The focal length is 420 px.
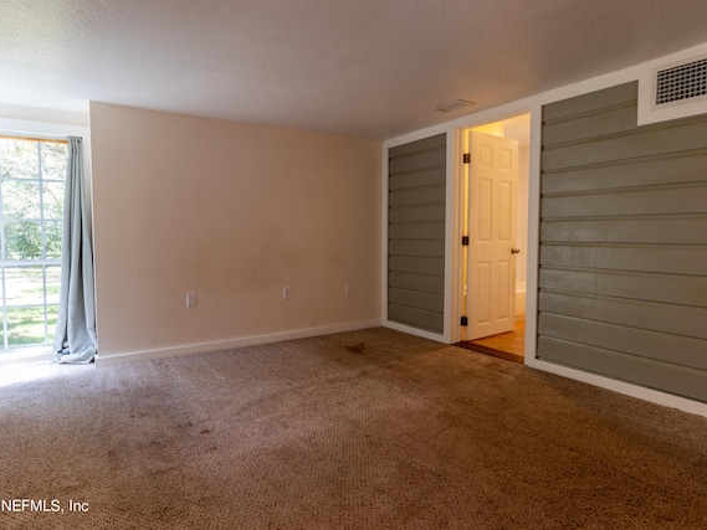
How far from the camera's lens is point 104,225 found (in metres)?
3.62

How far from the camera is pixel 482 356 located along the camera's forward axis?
3893 millimetres

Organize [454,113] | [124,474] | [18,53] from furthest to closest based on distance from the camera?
[454,113] → [18,53] → [124,474]

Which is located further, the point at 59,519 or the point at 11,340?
the point at 11,340

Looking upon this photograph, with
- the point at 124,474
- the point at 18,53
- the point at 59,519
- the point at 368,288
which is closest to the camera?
the point at 59,519

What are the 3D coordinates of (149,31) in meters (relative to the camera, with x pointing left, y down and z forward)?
(1.13, -1.30, 2.32)

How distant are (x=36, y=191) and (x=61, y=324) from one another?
129 cm

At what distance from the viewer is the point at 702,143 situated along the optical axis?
8.33ft

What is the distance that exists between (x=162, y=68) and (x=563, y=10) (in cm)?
246

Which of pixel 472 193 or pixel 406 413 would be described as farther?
pixel 472 193

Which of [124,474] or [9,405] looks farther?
[9,405]

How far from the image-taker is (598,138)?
3.05m

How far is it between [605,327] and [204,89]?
11.5 feet

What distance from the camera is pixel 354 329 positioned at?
5027 mm

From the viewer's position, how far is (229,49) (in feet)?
8.34

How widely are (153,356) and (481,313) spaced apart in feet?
10.8

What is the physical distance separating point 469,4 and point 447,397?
7.78 ft

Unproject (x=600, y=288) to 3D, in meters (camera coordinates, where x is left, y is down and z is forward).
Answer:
(-1.80, 0.17, 3.07)

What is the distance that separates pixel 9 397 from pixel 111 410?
0.86m

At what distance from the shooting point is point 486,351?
4037 mm

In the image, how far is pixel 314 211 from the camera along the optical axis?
15.5 feet

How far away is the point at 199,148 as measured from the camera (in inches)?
158

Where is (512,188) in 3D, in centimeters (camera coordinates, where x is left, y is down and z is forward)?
(-179, -86, 472)
